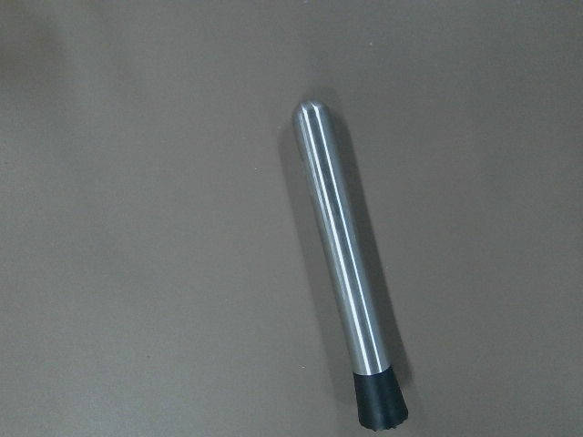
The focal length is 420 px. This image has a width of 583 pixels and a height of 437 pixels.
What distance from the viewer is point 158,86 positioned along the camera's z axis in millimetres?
267

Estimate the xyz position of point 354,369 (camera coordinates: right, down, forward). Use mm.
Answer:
(40, 95, 272)

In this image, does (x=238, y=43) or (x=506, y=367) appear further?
(x=506, y=367)

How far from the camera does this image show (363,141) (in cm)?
27.7

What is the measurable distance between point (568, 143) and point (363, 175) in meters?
0.142

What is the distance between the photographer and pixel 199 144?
10.67 inches

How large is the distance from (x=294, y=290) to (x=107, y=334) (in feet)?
0.412

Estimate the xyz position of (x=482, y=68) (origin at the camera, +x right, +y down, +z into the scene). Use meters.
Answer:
(0.125, -0.100, 0.278)

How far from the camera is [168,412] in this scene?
0.924 feet

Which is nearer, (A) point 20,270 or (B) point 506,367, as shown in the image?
(A) point 20,270

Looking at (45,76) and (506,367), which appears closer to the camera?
(45,76)

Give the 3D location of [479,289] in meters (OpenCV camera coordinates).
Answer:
(0.128, 0.047, 0.288)

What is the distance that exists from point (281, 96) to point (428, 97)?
9.6cm

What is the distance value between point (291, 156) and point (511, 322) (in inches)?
7.46

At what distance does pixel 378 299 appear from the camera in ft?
0.933

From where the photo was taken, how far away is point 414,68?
0.905ft

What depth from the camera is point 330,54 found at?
27.2cm

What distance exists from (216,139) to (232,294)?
3.98 inches

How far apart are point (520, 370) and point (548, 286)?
0.062 m

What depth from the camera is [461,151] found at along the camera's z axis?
0.281 m

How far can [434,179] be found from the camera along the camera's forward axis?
0.281m
